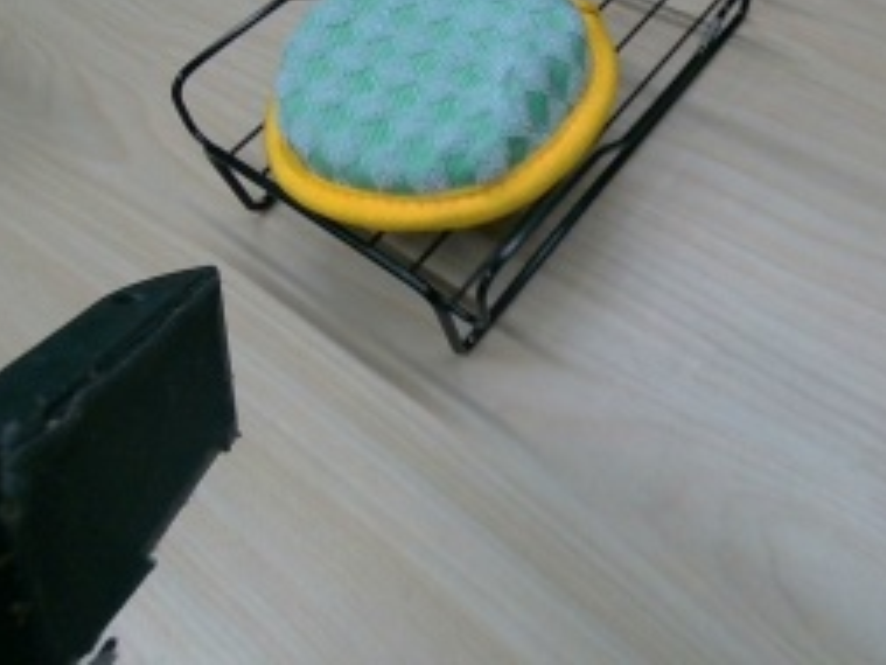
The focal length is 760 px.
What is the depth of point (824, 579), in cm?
20.9
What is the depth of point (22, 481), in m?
0.06
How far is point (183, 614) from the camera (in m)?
0.22
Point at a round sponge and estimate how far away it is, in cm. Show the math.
Position in the image: (435, 113)
Opposite edges: (278, 89), (614, 89)
Size in pixels = 614 - 278 = 336 px
True size ~ 11.0 cm
Depth = focal length * true size / size in pixels = 760 * 11.0 / 336 = 24.9 cm
